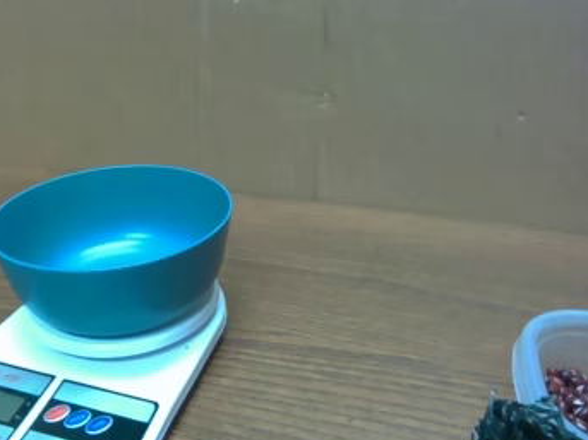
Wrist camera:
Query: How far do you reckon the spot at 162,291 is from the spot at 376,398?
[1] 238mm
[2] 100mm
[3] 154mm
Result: 3
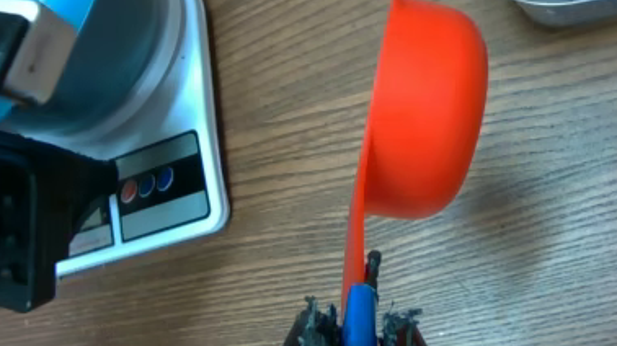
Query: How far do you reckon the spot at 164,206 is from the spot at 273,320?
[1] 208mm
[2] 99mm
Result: 2
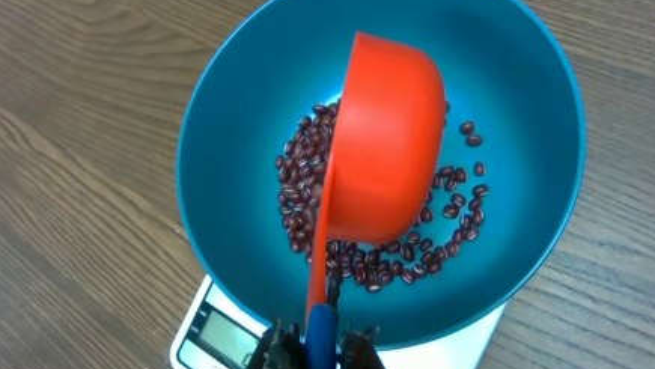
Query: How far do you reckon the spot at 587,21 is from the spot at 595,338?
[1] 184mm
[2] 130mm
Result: 1
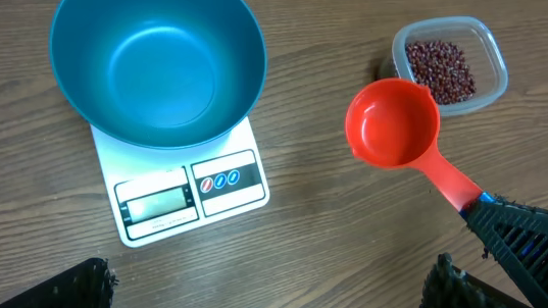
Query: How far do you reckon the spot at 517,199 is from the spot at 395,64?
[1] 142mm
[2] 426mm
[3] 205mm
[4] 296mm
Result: 4
